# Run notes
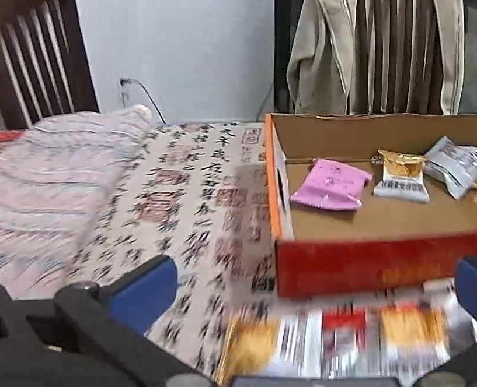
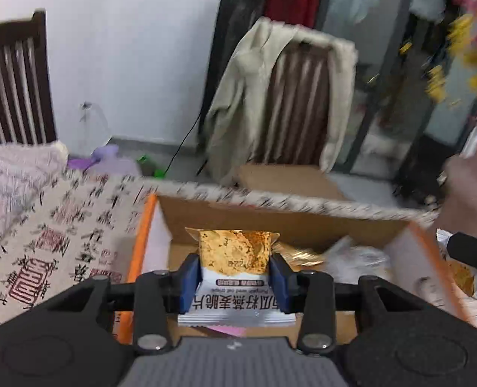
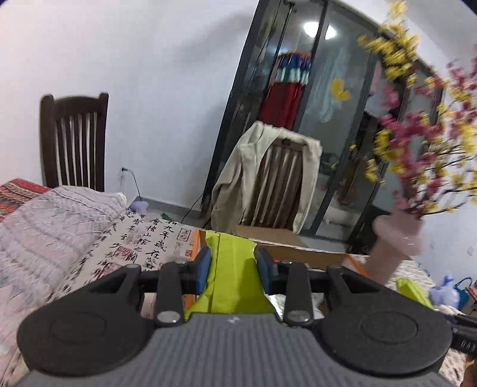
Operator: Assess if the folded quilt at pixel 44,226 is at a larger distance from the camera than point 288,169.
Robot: no
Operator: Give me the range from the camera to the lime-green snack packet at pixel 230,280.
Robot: 11.2cm
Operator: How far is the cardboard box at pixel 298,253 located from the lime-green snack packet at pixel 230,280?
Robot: 32.0cm
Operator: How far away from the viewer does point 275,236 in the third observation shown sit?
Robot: 113.8cm
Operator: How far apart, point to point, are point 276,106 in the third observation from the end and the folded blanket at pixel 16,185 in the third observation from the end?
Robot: 147.0cm
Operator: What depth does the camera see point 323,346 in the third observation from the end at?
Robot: 28.9cm
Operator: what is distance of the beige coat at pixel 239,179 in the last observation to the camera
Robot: 109.8cm
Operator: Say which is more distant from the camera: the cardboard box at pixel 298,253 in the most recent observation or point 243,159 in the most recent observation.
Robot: point 243,159 in the most recent observation
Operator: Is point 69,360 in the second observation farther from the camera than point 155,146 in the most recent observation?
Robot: no
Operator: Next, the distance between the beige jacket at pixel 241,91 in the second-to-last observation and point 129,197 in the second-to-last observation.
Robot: 69.2cm
